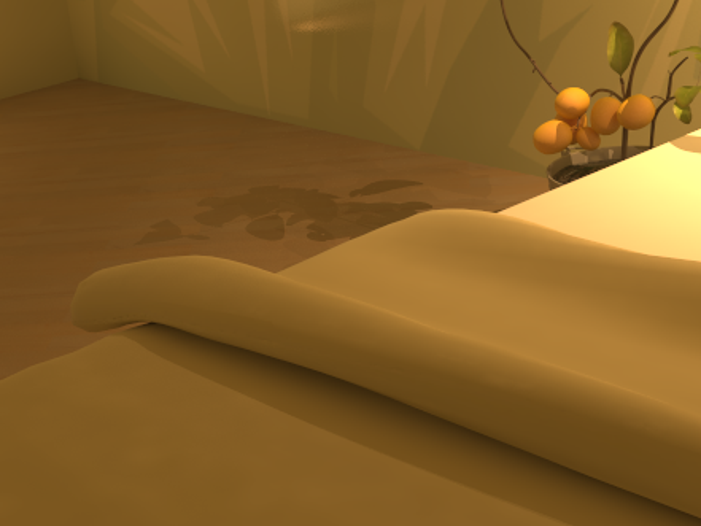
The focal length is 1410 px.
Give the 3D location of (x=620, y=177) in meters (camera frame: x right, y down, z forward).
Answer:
(0.37, -0.12, 2.01)

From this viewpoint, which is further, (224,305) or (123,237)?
(123,237)

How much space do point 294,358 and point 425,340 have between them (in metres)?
0.14

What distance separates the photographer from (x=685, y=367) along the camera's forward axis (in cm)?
137

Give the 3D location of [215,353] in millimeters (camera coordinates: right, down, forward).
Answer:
(-141, 94, 1469)

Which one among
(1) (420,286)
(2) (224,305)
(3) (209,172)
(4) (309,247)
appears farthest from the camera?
(3) (209,172)

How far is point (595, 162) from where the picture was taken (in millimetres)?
2582

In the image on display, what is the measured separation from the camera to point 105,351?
58.5 inches

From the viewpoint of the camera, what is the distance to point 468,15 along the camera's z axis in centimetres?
327

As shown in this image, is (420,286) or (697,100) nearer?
(420,286)

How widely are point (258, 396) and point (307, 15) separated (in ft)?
8.06

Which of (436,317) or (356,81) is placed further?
(356,81)

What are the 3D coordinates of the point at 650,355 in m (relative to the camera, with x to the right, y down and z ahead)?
(0.28, 0.09, 1.40)

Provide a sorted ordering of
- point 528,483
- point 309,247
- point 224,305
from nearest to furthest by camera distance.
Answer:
point 528,483 → point 224,305 → point 309,247

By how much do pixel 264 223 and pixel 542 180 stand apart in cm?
64

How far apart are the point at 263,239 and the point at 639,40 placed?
2.89 feet

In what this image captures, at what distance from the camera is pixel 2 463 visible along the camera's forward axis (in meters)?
1.28

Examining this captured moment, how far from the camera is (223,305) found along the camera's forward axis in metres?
1.44

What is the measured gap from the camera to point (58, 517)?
118 centimetres

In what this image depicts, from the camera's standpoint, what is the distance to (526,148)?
3268 mm

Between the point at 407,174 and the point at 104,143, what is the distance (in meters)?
0.96

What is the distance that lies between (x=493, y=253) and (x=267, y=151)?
2081 mm

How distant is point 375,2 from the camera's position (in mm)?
3483
